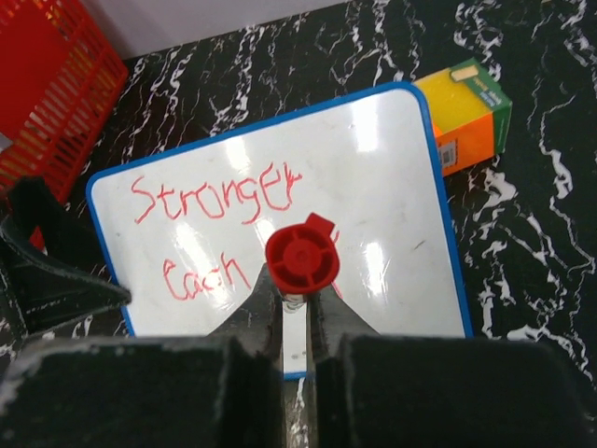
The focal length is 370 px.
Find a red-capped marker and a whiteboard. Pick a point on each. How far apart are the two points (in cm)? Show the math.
Red-capped marker: pixel (301, 256), depth ≈ 8.4 cm
Whiteboard: pixel (187, 215), depth ≈ 30.5 cm
Difference in the image plane ≈ 9.7 cm
Depth difference = 30.5 - 8.4 = 22.1 cm
Distance = √(difference in the image plane² + depth difference²) = √(9.7² + 22.1²) = 24.1 cm
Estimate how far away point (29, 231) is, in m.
0.34
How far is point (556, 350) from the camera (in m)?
0.03
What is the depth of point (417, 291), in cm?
27.2
